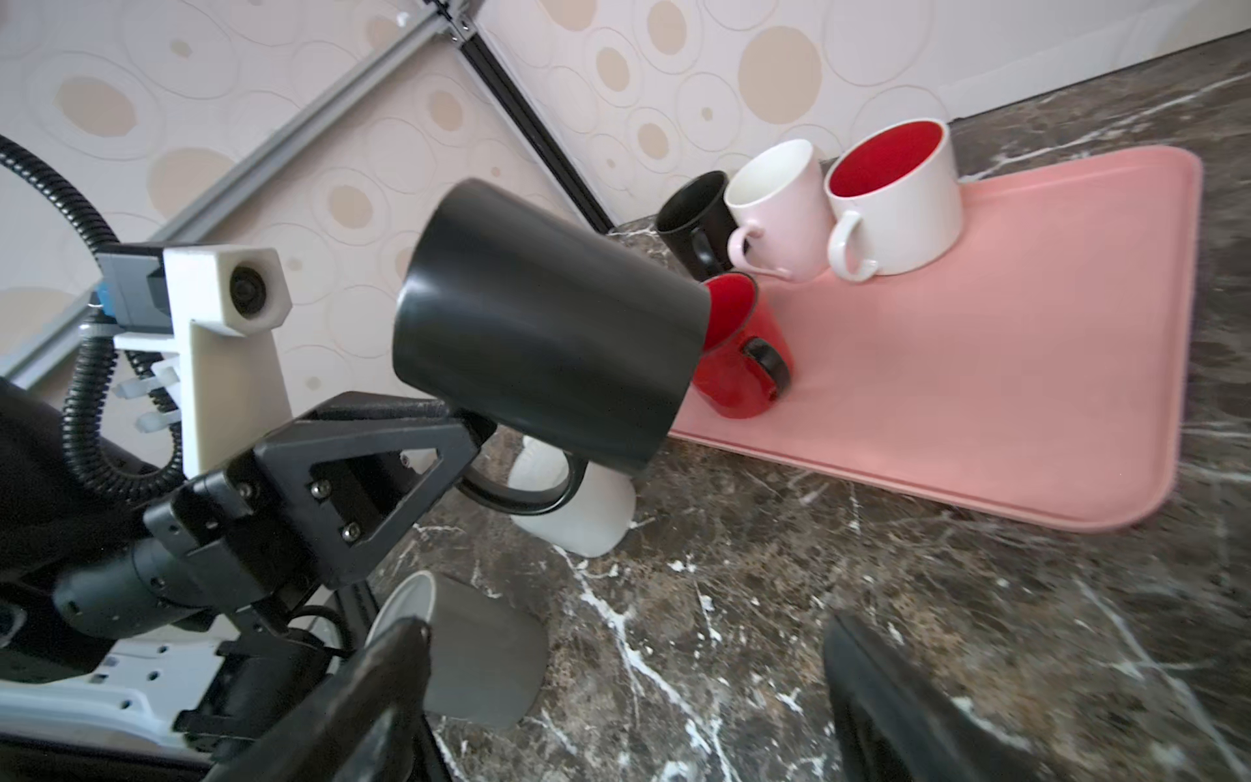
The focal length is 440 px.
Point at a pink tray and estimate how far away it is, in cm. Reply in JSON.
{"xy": [988, 386], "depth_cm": 27.3}
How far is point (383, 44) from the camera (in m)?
0.663
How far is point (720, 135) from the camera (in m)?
0.642
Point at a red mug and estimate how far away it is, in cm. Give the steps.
Location: (740, 381)
Edges: (738, 418), (751, 278)
Span in pixels = √((751 − 738)² + (418 − 278)²) = 141 px
Actual span ≈ 10.7 cm
Distance = focal length × actual span ÷ span in pixels = 440 × 10.7 ÷ 141 = 33.4 cm
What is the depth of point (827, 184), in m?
0.360
